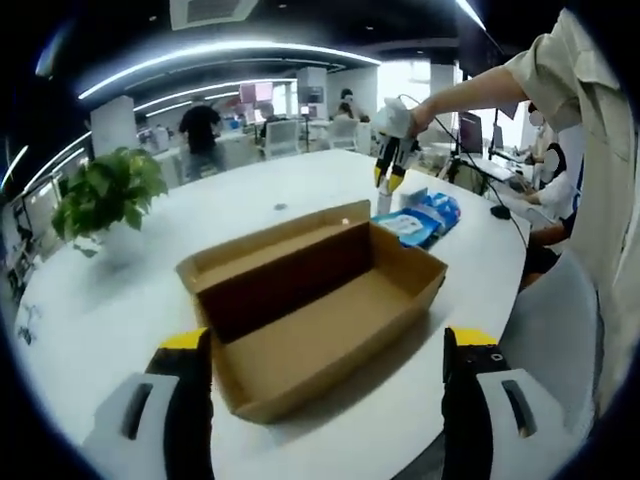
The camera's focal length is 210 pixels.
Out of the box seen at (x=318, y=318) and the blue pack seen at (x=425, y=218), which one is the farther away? the blue pack
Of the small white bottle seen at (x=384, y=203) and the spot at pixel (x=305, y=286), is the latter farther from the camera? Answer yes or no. no
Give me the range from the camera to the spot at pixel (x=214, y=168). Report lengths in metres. about 2.485m
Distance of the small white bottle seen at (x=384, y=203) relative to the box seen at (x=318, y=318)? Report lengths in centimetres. about 30.0cm
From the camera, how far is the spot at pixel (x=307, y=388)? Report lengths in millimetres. about 155mm
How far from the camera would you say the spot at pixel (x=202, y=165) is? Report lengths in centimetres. about 233.0cm
